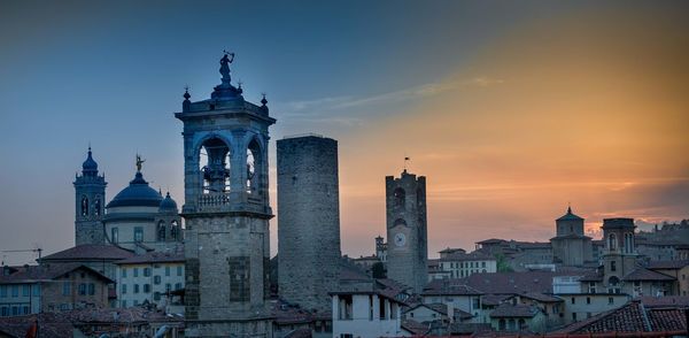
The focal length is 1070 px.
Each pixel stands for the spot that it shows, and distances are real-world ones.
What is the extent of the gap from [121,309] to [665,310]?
26.9 metres

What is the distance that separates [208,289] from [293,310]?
36.0 m

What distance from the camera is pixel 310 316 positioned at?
6850 centimetres

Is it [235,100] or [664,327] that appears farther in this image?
[235,100]

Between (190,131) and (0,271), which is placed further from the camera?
(0,271)

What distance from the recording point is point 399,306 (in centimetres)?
5503

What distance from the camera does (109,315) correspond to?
4559 cm

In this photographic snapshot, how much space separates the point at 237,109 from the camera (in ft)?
136

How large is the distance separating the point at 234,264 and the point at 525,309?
135 ft

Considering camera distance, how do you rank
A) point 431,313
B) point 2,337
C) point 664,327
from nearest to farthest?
point 664,327 → point 2,337 → point 431,313

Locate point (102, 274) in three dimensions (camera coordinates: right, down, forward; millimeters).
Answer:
(-17973, 7813, 79250)

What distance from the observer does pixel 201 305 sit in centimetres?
4069

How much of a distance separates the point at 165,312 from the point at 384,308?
469 inches

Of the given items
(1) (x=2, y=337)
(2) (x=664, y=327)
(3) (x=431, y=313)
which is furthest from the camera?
(3) (x=431, y=313)

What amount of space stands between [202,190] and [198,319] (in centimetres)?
501

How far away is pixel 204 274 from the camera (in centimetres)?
4084

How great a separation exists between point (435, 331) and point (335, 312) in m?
6.34

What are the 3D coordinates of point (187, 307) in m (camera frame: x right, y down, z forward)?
(-6.04, 5.33, 41.06)

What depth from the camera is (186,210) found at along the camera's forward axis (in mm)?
41188

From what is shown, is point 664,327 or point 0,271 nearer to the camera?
point 664,327

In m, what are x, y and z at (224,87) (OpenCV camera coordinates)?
(-4.78, -3.23, 42.50)

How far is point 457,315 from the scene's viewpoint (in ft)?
252

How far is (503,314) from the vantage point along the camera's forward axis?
7575 cm
